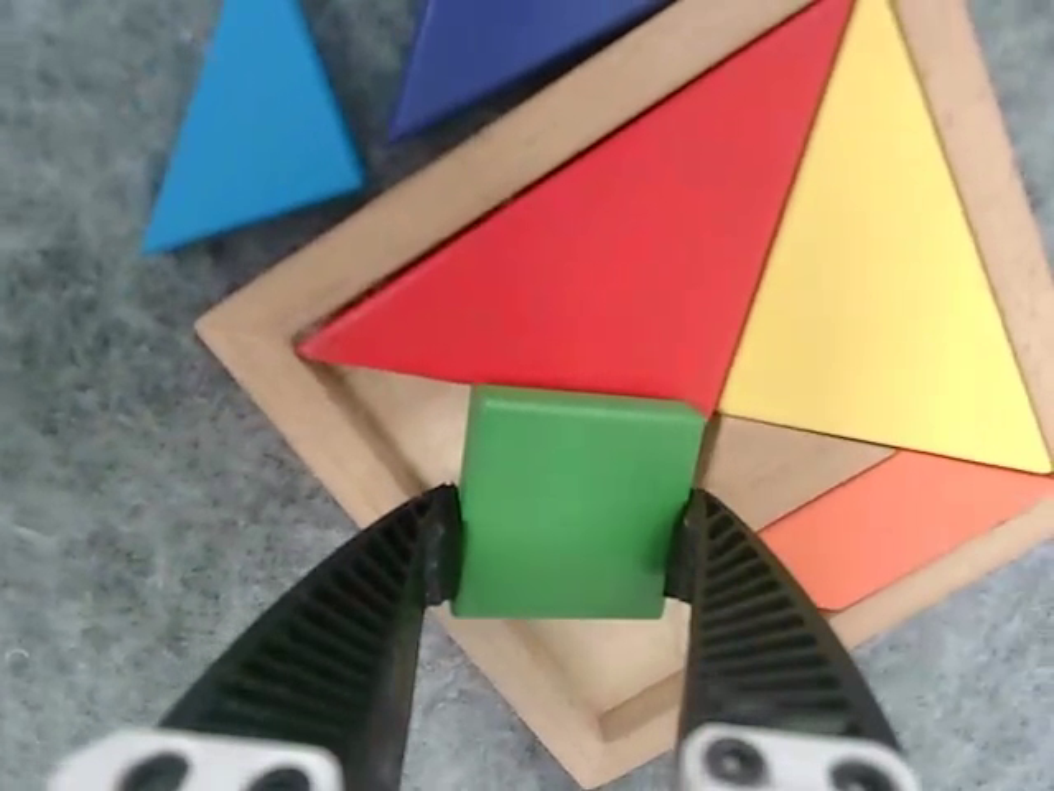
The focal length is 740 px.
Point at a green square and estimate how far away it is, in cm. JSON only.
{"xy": [577, 480], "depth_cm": 12.2}
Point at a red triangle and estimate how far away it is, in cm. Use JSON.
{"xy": [593, 262], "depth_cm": 12.0}
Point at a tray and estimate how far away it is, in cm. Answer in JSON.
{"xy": [560, 717], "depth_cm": 15.4}
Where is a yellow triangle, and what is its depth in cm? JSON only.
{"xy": [872, 279], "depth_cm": 12.9}
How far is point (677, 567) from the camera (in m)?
0.125
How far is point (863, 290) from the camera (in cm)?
12.9
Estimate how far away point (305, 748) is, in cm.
7.4
